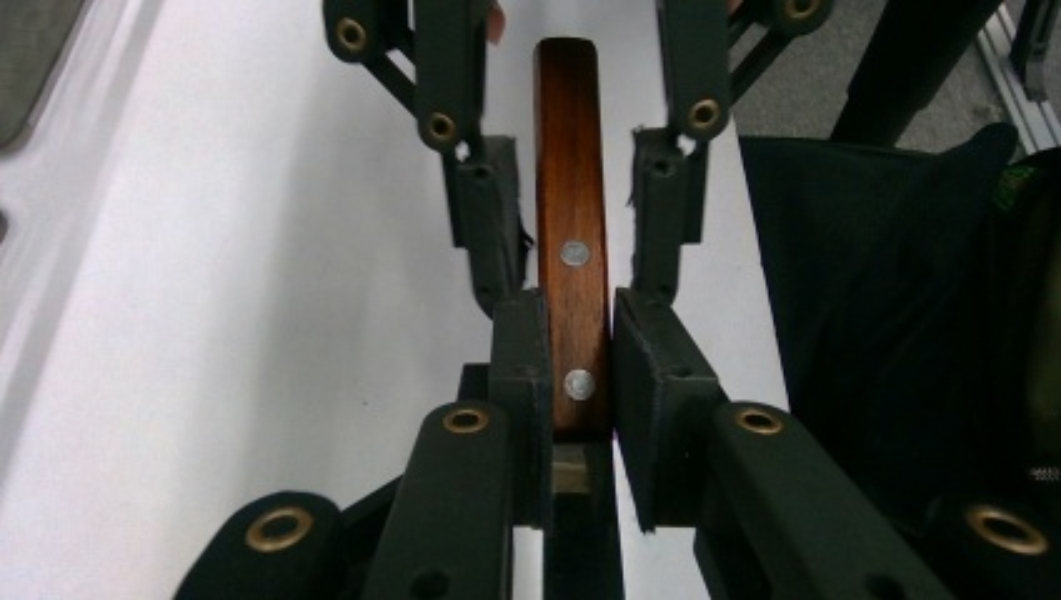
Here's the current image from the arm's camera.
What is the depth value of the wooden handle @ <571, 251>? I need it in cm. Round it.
10 centimetres
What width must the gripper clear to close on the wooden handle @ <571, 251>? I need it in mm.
12 millimetres
